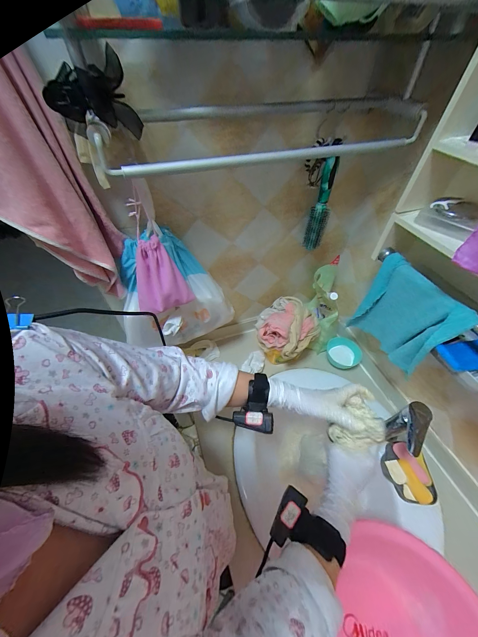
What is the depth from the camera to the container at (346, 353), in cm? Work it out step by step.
Edge pixels: (326, 352), (362, 352)
Actual span parallel to the image plane: about 11.3 cm
Span in pixels = 362 - 326 = 36 px
Focal length: about 240 px
Depth = focal length * actual span / span in pixels = 240 * 11.3 / 36 = 75.3 cm
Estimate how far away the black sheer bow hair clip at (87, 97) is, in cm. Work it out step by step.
Edge pixels: (106, 43), (141, 138)
Actual span parallel to the image plane: about 11.6 cm
Span in pixels = sqrt((141 - 106)^2 + (138 - 43)^2) = 101 px
Depth = focal length * actual span / span in pixels = 240 * 11.6 / 101 = 27.6 cm
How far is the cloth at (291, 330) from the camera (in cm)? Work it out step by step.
Edge pixels: (265, 357), (314, 314)
Actual span parallel to the image plane: about 17.9 cm
Span in pixels = sqrt((314 - 265)^2 + (357 - 314)^2) = 65 px
Depth = focal length * actual span / span in pixels = 240 * 17.9 / 65 = 66.1 cm
